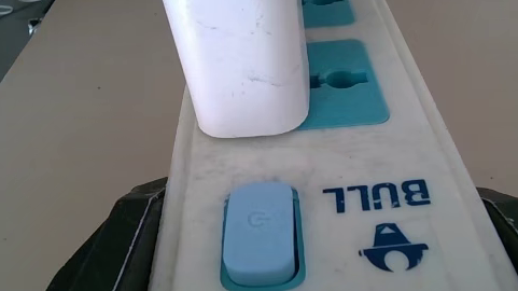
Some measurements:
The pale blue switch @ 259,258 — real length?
1.7 centimetres
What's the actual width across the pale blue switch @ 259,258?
1.1 centimetres
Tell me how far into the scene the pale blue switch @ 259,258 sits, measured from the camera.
6.5 centimetres
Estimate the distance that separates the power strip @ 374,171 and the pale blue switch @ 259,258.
2.8 centimetres
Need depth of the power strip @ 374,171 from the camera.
7.9 centimetres
